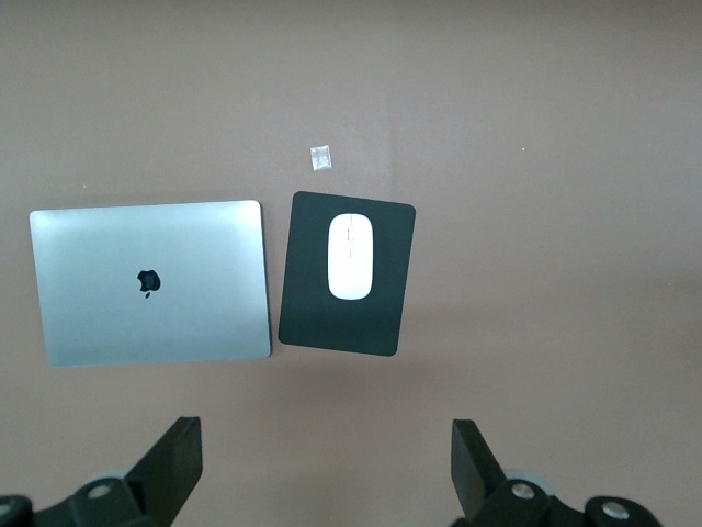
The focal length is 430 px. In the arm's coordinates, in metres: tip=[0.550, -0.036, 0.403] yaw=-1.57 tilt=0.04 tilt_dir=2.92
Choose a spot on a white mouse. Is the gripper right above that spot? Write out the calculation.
White mouse: pixel (349, 253)
Spot straight below the gripper: (350, 275)
Offset right in the picture ~ 0.000 m
Offset up in the picture ~ 0.029 m
Picture right, in the arm's axes = (cos(yaw), sin(yaw)) = (cos(-1.57), sin(-1.57)) = (0.001, -1.000)
Picture up, in the arm's axes = (-sin(yaw), cos(yaw)) = (1.000, 0.001)
Move = offset right * picture right + offset up * picture up = 0.000 * (0.001, -1.000) + 0.029 * (1.000, 0.001) = (0.029, 0.000) m
Goal = tip + move = (0.550, -0.036) + (0.029, 0.000) = (0.579, -0.036) m
Distance to move = sqrt(0.029**2 + 0.000**2) = 0.029 m
Lined up (within 0.02 m)? 0.029 >= 0.02, so no
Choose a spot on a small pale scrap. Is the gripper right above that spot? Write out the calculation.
Small pale scrap: pixel (320, 154)
Spot straight below the gripper: (350, 275)
Offset right in the picture ~ -0.034 m
Offset up in the picture ~ 0.159 m
Picture right, in the arm's axes = (cos(yaw), sin(yaw)) = (cos(-1.57), sin(-1.57)) = (0.001, -1.000)
Picture up, in the arm's axes = (-sin(yaw), cos(yaw)) = (1.000, 0.001)
Move = offset right * picture right + offset up * picture up = -0.034 * (0.001, -1.000) + 0.159 * (1.000, 0.001) = (0.159, 0.034) m
Goal = tip + move = (0.550, -0.036) + (0.159, 0.034) = (0.709, -0.002) m
Distance to move = sqrt(0.159**2 + 0.034**2) = 0.163 m
Lined up (within 0.02 m)? 0.163 >= 0.02, so no
